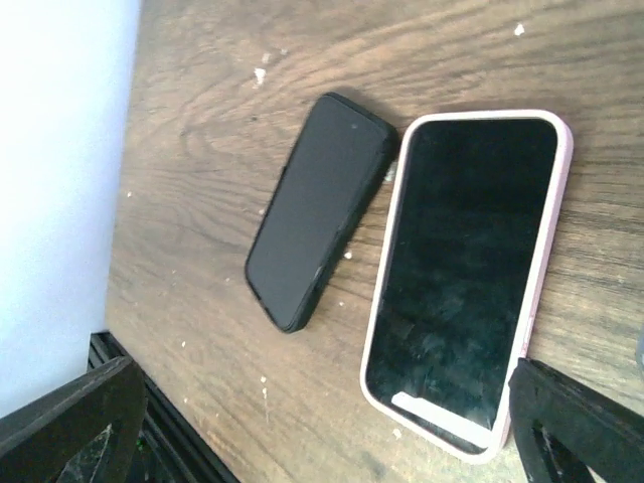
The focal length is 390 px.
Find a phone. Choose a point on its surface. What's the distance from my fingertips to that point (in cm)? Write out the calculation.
Where the fingertips would meet: pixel (326, 383), depth ≈ 9.5 cm
Phone: pixel (479, 185), depth ≈ 17.3 cm
Forward = object depth - fingertip depth = 17.3 - 9.5 = 7.8 cm
Right of the fingertips ≈ 6.9 cm
Down from the fingertips ≈ -5.9 cm
Distance = √(forward² + right² + down²) = √(7.8² + 6.9² + (-5.9)²) = 12.0 cm
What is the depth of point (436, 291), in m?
0.18
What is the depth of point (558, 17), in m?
0.16
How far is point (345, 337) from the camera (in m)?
0.24
